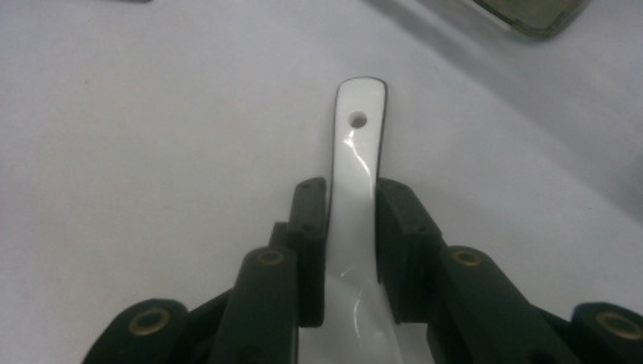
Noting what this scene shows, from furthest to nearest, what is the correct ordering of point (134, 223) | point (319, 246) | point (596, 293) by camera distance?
point (134, 223), point (596, 293), point (319, 246)

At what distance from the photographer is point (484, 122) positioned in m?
0.11

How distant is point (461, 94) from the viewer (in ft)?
0.38

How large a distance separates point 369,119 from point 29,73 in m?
0.14

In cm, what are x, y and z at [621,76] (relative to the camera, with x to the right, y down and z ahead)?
(10.1, -3.6, 11.1)

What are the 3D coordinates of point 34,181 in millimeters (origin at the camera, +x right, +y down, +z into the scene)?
(-113, 0, 129)

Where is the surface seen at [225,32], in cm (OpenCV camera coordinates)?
(-3.8, -5.9, 13.0)

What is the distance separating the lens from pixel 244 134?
0.12 meters

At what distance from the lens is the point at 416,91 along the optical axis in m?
0.12

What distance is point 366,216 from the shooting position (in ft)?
0.30

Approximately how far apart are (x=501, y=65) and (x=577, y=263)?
70 millimetres

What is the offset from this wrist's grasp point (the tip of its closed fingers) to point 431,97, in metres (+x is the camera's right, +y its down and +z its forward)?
(0.030, -0.037, 0.005)

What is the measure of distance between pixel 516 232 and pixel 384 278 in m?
0.05

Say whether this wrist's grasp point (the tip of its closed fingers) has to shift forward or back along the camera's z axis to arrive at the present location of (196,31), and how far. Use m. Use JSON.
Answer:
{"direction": "forward", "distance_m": 0.020}

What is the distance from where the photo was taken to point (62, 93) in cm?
13.4

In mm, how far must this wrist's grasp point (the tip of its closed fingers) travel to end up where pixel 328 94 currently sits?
40

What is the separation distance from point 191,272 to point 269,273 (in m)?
0.07

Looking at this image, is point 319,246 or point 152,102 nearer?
point 319,246

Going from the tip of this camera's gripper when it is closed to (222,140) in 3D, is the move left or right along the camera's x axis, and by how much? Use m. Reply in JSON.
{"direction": "left", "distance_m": 0.046}

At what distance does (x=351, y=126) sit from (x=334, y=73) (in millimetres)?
35

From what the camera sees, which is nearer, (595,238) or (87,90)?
(595,238)

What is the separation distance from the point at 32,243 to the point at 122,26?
0.09 meters

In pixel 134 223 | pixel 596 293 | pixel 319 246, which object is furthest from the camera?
pixel 134 223

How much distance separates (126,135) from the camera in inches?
5.03

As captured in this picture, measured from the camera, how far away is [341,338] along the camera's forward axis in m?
0.09

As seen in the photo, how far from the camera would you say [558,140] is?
11.0 centimetres

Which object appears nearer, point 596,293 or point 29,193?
point 596,293
